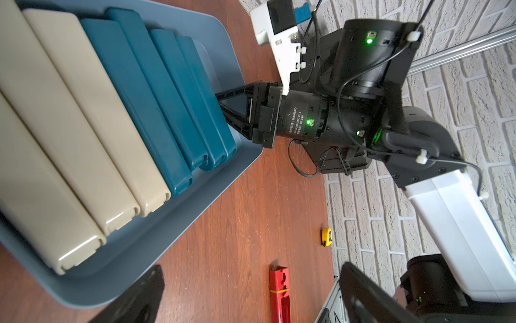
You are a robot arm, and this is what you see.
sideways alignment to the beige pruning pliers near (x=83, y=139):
Left by 5 inches.
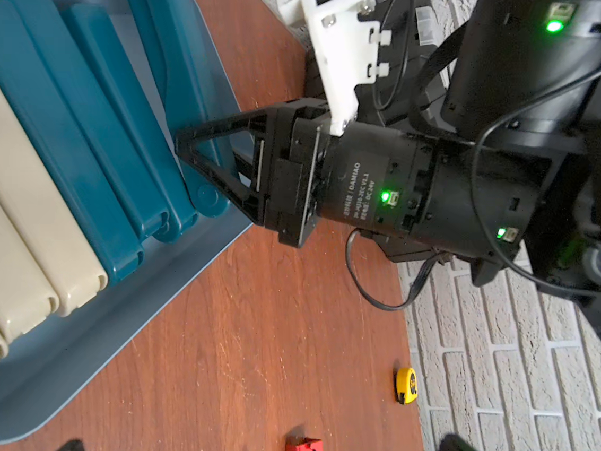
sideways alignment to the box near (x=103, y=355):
Left by 3 inches.
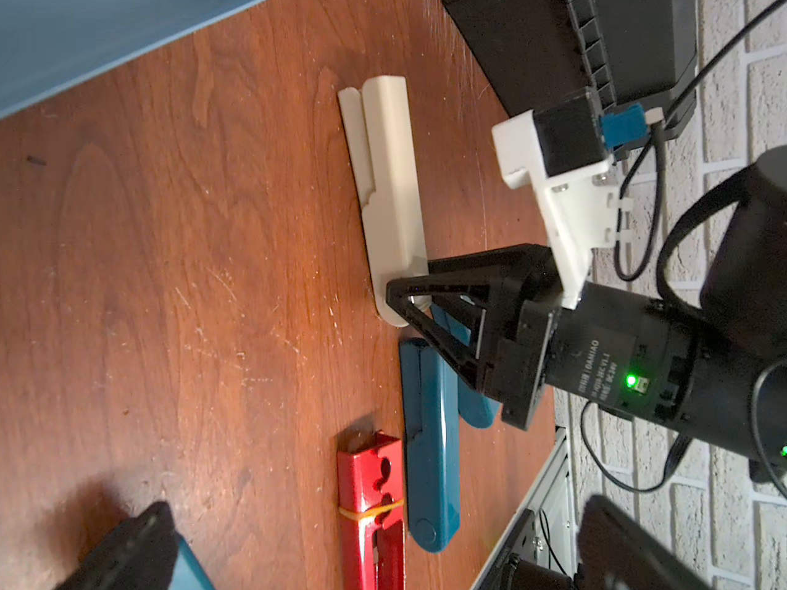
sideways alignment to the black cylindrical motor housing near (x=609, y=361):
Right by 4 inches.
